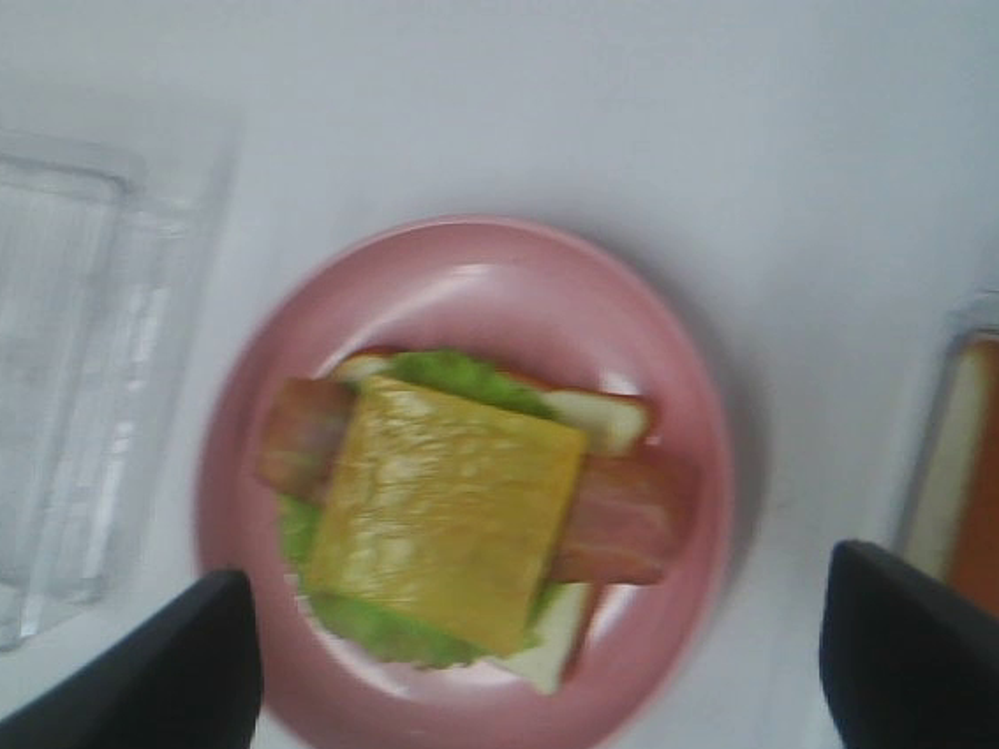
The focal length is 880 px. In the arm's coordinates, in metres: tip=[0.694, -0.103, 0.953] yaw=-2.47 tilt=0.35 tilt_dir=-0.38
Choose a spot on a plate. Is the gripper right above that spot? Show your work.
Plate: pixel (520, 295)
Where the gripper would land: (607, 449)
Offset right in the image ≈ -0.036 m
Offset up in the image ≈ 0.056 m
Image right, in the arm's axes = (cos(yaw), sin(yaw)) = (cos(-2.47), sin(-2.47)) = (-0.783, -0.622)
Image up, in the arm's axes = (-sin(yaw), cos(yaw)) = (0.622, -0.783)
Move = offset right × image right + offset up × image up = -0.036 × (-0.783, -0.622) + 0.056 × (0.622, -0.783) = (0.063, -0.021) m
New position = tip + move = (0.694, -0.103) + (0.063, -0.021) = (0.757, -0.124) m
Distance to move = √(0.063² + (-0.021)²) = 0.066 m
Lined up (within 0.02 m)? 0.066 ≥ 0.02, so no
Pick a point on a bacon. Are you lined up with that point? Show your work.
Bacon: pixel (305, 422)
Where the gripper would land: (607, 449)
Offset right in the image ≈ -0.113 m
Offset up in the image ≈ 0.007 m
Image right, in the arm's axes = (cos(yaw), sin(yaw)) = (cos(-2.47), sin(-2.47)) = (-0.783, -0.622)
Image up, in the arm's axes = (-sin(yaw), cos(yaw)) = (0.622, -0.783)
Move = offset right × image right + offset up × image up = -0.113 × (-0.783, -0.622) + 0.007 × (0.622, -0.783) = (0.093, 0.065) m
New position = tip + move = (0.694, -0.103) + (0.093, 0.065) = (0.787, -0.038) m
Distance to move = √(0.093² + 0.065²) = 0.113 m
Lined up (within 0.02 m)? 0.113 ≥ 0.02, so no
